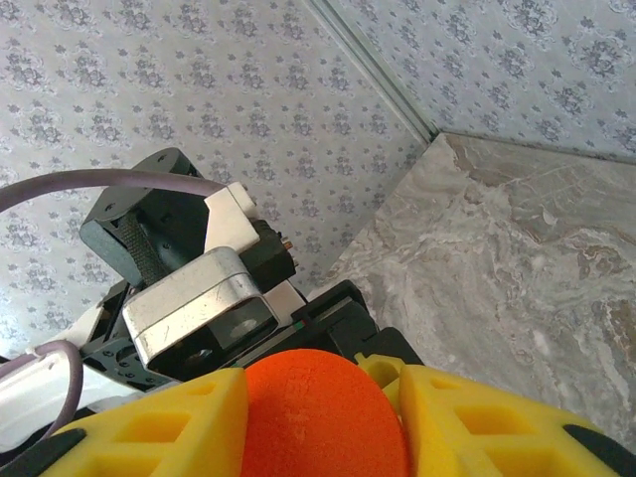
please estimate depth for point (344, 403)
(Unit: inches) Approx. 3.5 inches.
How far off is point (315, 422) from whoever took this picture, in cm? Approx. 8.8 centimeters.
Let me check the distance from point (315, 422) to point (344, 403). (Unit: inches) Approx. 0.3 inches.
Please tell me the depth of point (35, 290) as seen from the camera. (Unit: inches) Approx. 27.0 inches.
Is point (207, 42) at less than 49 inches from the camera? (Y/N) Y.
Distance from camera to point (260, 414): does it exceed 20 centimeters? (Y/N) N.
